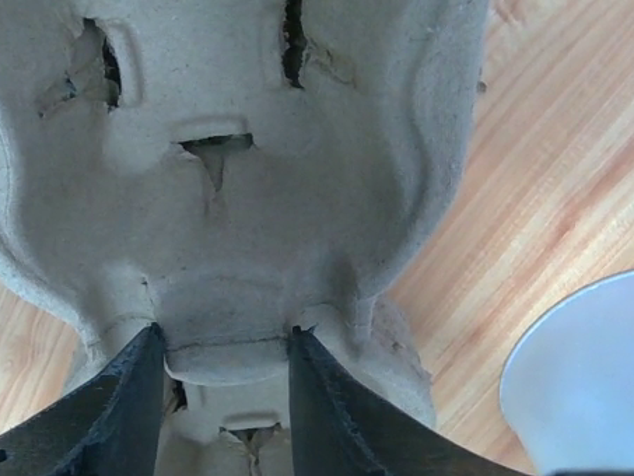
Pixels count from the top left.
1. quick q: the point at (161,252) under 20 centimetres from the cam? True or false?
true
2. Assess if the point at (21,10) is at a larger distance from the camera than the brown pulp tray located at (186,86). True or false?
false
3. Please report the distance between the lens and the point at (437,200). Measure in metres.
0.123 metres
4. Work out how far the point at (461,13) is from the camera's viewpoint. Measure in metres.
0.105 metres
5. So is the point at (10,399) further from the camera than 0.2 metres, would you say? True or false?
true
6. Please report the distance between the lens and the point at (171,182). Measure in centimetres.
14.7 centimetres
